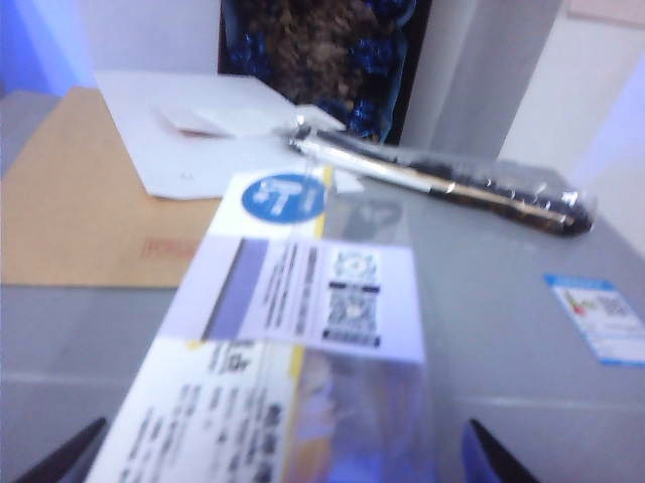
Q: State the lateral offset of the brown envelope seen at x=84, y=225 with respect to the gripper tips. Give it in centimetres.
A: Best guess: 11 centimeters left.
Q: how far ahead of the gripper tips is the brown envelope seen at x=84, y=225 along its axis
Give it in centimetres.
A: Still 13 centimeters.
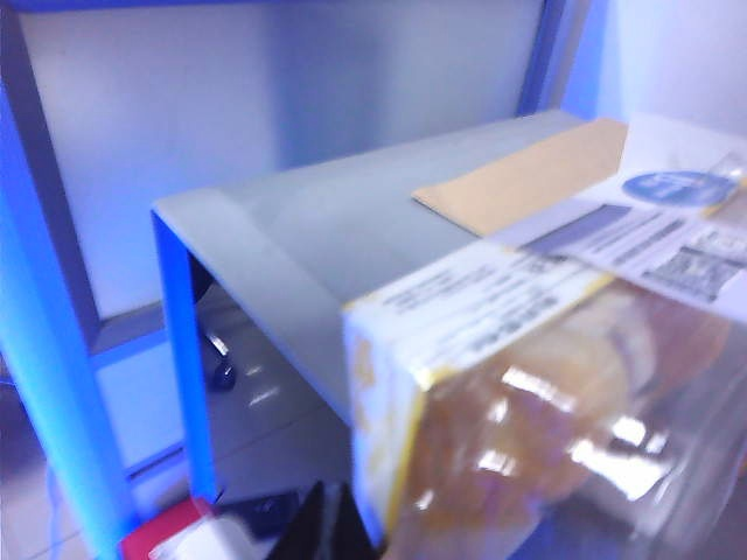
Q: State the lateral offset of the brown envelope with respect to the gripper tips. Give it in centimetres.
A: Best guess: 6 centimeters right.
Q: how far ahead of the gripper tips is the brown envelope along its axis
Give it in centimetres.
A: Still 19 centimeters.
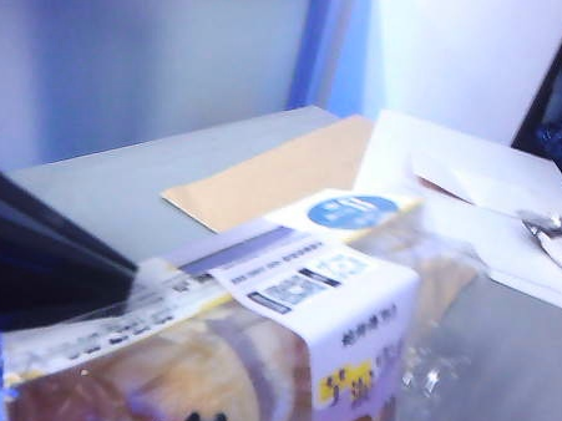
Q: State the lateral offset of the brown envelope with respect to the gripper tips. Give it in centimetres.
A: Best guess: 5 centimeters right.
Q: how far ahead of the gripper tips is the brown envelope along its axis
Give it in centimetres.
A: Still 27 centimeters.
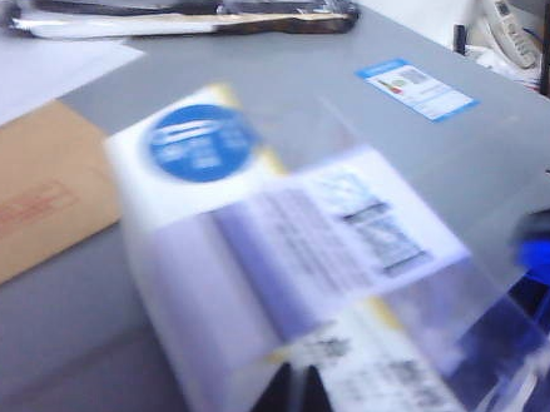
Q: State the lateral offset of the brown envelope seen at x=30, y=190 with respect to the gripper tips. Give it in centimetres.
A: Best guess: 11 centimeters left.
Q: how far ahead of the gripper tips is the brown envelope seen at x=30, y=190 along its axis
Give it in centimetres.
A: Still 12 centimeters.
